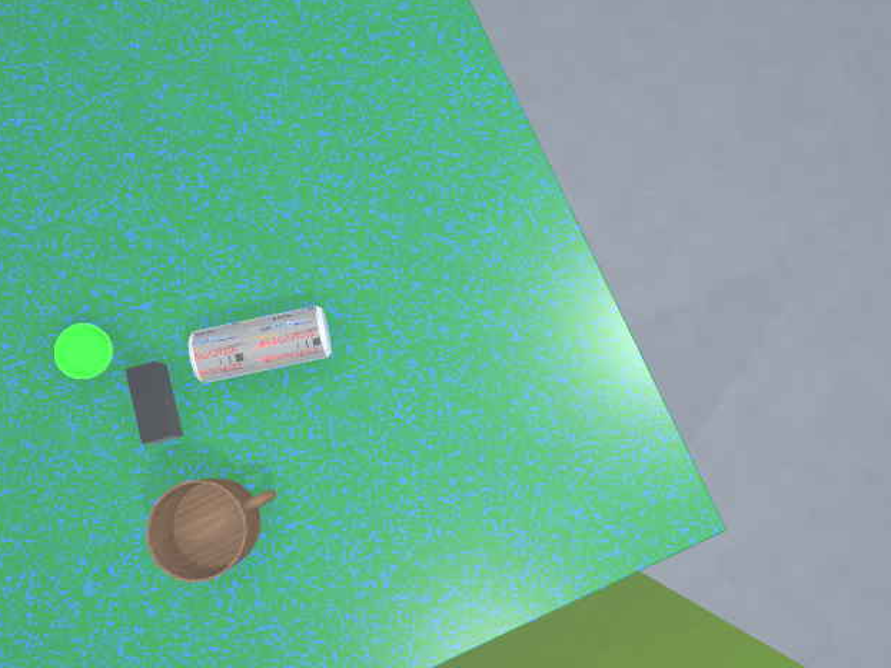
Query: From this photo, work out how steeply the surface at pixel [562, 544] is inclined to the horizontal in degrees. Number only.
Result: 0
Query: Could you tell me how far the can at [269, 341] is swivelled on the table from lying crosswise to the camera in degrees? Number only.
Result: 12
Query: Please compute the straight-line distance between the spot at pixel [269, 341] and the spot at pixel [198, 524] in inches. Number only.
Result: 8
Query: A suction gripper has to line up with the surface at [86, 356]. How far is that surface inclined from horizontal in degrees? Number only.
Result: 0
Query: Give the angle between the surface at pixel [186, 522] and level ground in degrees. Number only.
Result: 0
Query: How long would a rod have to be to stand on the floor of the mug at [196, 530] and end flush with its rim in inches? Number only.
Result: 3
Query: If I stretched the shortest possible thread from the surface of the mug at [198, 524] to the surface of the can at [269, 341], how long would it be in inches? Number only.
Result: 4
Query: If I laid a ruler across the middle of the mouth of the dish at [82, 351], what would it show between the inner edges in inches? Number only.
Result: 2
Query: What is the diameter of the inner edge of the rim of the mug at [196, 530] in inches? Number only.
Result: 3
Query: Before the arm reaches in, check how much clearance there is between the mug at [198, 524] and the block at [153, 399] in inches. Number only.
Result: 2
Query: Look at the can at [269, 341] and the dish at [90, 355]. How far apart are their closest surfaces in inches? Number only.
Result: 3
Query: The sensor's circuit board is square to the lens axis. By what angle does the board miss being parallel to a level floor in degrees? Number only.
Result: 7
